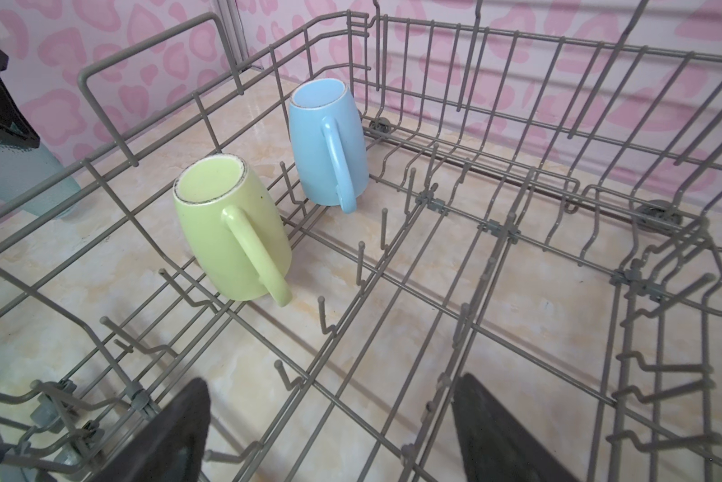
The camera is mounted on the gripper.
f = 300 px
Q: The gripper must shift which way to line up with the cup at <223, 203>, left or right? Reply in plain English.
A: From the hand's current position, the cup at <223, 203> is to the left.
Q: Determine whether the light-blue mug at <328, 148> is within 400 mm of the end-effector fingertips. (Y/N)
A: Y
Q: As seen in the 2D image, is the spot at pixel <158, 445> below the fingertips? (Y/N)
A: Y.
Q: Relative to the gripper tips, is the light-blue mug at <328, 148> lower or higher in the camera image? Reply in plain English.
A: The light-blue mug at <328, 148> is higher in the camera image.
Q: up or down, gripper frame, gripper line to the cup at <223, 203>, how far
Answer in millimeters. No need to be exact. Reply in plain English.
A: Aligning the fingers with the cup at <223, 203>, as seen in the wrist camera, takes a vertical move of 3 mm up.
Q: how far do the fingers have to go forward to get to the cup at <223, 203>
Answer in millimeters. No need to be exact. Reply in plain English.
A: The fingertips would draw level with the cup at <223, 203> after a forward move of 134 mm.
